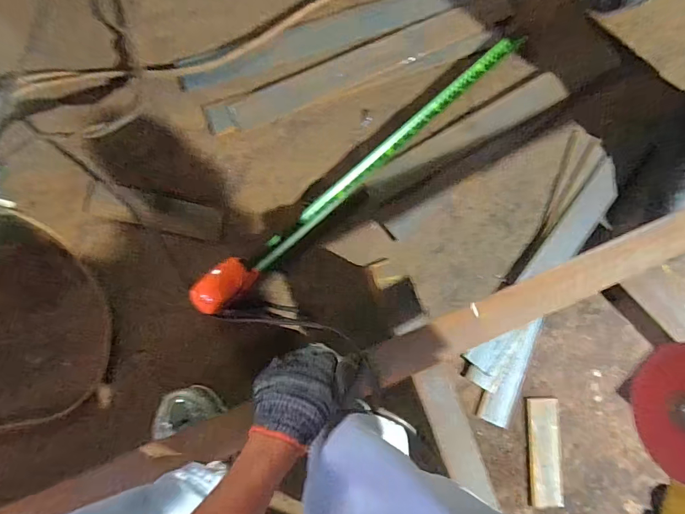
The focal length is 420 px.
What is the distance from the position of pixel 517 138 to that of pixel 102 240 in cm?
64.4

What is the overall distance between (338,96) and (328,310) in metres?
0.330

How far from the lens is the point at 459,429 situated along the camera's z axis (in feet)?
1.704

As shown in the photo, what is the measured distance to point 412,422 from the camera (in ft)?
1.720

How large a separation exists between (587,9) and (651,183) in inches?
12.00

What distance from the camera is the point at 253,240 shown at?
61.3cm

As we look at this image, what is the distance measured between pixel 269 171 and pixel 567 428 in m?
0.602

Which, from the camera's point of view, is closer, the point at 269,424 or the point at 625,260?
the point at 269,424

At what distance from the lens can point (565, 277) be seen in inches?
19.51

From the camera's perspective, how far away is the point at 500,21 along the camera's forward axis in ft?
2.306

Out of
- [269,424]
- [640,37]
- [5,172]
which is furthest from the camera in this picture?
[640,37]

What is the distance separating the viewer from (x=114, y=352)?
23.23 inches

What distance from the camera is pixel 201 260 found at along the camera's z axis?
24.53 inches

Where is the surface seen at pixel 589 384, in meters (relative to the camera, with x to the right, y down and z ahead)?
(0.390, 0.201, 0.638)

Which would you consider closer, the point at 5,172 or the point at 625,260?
the point at 625,260

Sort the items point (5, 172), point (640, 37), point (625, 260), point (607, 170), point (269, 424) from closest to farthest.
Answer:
point (269, 424)
point (625, 260)
point (5, 172)
point (607, 170)
point (640, 37)

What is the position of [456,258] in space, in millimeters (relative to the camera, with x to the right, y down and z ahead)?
(178, 2, 638)

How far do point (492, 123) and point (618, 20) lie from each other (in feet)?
1.228

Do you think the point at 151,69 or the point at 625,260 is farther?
the point at 151,69

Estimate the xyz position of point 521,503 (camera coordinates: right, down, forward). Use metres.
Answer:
(0.266, 0.365, 0.604)

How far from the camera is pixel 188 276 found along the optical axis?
622mm

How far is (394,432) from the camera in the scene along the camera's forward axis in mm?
515

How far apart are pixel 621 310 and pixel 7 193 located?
3.019 feet
